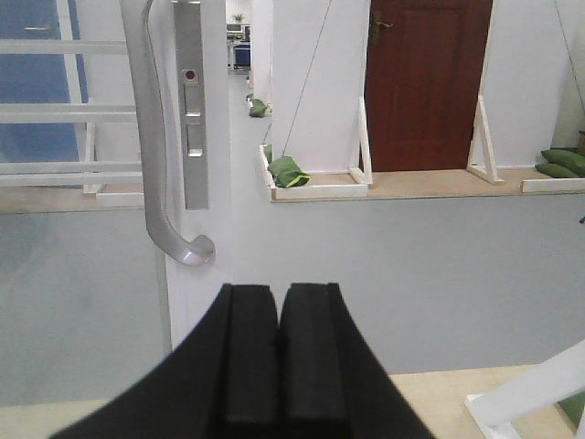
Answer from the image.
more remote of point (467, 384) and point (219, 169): point (467, 384)
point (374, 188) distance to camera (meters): 2.9
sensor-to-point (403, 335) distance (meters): 1.6
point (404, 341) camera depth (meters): 1.5
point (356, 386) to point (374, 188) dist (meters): 2.9
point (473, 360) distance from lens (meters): 1.4
